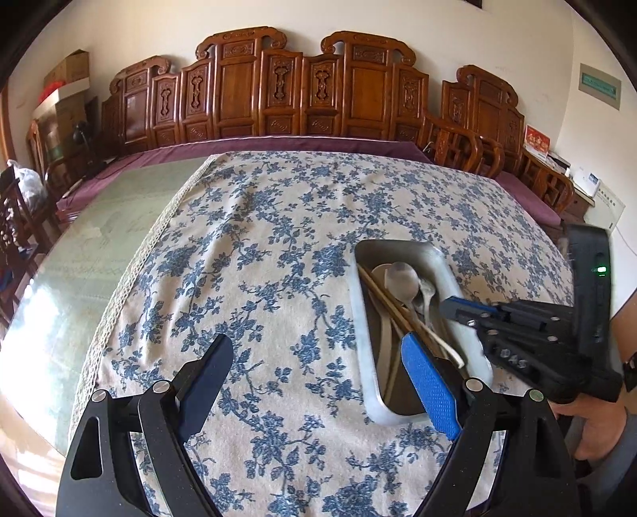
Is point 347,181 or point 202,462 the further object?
point 347,181

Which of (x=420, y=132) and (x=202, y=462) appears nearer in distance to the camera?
(x=202, y=462)

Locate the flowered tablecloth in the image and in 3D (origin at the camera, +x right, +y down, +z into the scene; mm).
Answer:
[259, 255], at (-85, -23, 347)

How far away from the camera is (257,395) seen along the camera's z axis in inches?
8.29

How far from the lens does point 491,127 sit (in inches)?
41.99

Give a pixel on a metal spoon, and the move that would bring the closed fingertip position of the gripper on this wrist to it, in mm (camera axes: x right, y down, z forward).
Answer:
(404,278), offset (107, -25, 159)

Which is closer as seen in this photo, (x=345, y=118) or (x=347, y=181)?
(x=347, y=181)

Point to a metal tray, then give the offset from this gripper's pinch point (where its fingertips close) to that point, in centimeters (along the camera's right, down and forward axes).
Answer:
[446, 280], offset (16.0, -2.3, 14.4)

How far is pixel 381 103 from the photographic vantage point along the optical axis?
41.93 inches

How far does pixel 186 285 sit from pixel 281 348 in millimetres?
159

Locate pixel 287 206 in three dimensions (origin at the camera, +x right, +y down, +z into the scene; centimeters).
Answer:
(-5.7, -11.9, 44.0)

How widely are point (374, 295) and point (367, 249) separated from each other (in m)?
0.059

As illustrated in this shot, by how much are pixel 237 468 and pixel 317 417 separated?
93 millimetres

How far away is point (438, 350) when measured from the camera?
0.792 ft

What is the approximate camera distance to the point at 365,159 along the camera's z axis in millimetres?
638

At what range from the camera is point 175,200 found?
444mm

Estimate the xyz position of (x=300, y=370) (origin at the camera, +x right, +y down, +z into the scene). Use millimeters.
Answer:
(-18, 101, 234)

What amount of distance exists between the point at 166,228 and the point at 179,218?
33mm

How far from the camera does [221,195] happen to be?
0.465 m

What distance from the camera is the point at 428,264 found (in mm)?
313

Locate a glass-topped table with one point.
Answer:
[91, 247]
